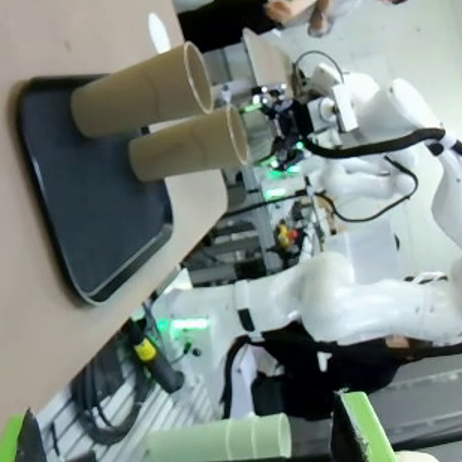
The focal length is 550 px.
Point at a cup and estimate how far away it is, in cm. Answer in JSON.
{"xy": [166, 87], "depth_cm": 59.3}
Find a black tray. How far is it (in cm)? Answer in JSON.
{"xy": [106, 219], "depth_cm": 68.0}
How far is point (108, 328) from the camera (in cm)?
63.2
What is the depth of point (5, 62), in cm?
54.4
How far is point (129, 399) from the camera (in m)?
0.929
